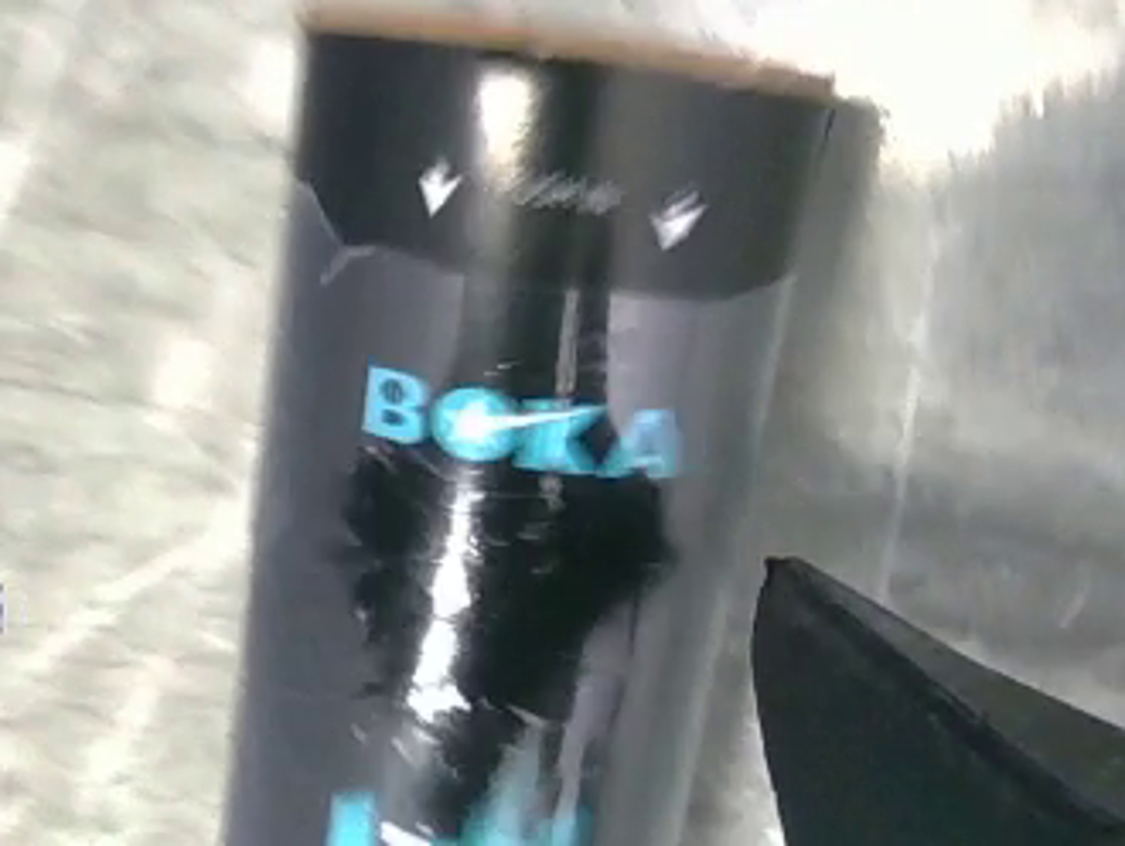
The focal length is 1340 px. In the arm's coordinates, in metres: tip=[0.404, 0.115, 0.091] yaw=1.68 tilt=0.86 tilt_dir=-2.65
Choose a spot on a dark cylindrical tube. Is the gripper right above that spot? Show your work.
Dark cylindrical tube: at (540, 237)
Spot straight below the gripper: (372, 576)
Gap right in the picture ≈ 0.020 m
Gap up in the picture ≈ 0.037 m
Picture right, in the arm's axes = (cos(yaw), sin(yaw)) = (cos(1.68), sin(1.68)) = (-0.109, 0.994)
Picture up, in the arm's axes = (-sin(yaw), cos(yaw)) = (-0.994, -0.109)
Move = gap right * picture right + gap up * picture up = 0.020 * (-0.109, 0.994) + 0.037 * (-0.994, -0.109) = (-0.039, 0.016) m
Goal = tip + move = (0.404, 0.115) + (-0.039, 0.016) = (0.365, 0.131) m
Length of the move = sqrt((-0.039)^2 + 0.016^2) = 0.042 m
Lined up (within 0.02 m)? 0.042 >= 0.02, so no
